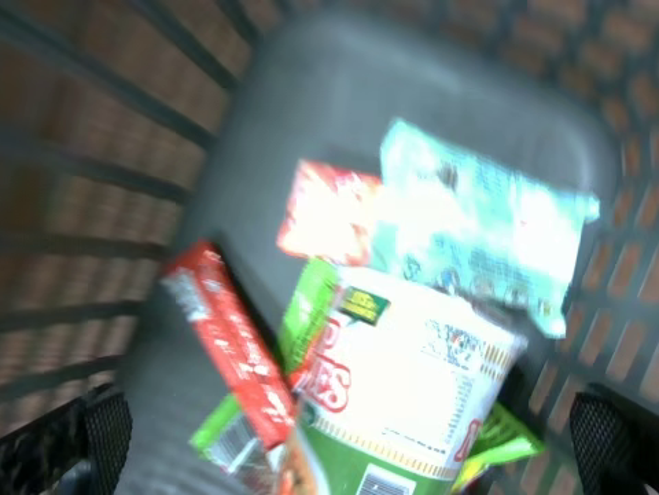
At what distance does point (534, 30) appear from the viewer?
21.3 cm

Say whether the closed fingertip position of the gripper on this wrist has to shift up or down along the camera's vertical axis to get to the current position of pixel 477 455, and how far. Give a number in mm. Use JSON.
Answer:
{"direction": "down", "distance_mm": 71}

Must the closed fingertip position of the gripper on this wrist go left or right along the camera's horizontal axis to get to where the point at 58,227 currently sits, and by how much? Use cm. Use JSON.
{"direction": "left", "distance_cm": 11.9}

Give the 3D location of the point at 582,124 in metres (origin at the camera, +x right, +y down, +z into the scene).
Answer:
(0.142, -0.069, 0.242)

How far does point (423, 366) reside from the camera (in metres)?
0.17

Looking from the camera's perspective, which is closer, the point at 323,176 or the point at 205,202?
the point at 323,176

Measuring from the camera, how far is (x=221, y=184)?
279 mm

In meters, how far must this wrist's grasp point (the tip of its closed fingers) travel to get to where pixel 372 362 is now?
0.08

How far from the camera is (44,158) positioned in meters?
0.18

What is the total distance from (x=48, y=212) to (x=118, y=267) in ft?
0.19

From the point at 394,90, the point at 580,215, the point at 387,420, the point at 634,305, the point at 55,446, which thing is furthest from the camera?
the point at 394,90

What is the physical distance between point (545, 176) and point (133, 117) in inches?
8.59

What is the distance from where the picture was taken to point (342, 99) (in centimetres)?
26.7

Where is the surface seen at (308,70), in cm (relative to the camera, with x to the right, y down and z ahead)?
(-1.3, -10.7, 27.1)

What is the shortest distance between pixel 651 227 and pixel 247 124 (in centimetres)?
22.4

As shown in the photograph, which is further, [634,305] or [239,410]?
[239,410]

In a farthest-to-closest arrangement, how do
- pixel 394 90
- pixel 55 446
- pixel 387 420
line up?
pixel 394 90 > pixel 387 420 > pixel 55 446

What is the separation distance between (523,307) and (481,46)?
0.14 meters

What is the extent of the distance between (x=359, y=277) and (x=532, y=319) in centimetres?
11.3

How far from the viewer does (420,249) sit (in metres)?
0.21

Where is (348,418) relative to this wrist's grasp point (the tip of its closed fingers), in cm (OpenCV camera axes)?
(0.3, 3.2, 7.6)

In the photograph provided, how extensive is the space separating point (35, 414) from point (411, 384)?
18.8 cm

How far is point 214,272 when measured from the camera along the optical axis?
0.27 m

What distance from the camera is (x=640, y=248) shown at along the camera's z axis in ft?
0.65

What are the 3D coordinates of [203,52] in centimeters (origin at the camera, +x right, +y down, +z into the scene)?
(-6.4, -10.0, 23.2)

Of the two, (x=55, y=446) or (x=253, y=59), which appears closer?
(x=55, y=446)

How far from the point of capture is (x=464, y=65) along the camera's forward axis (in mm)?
253
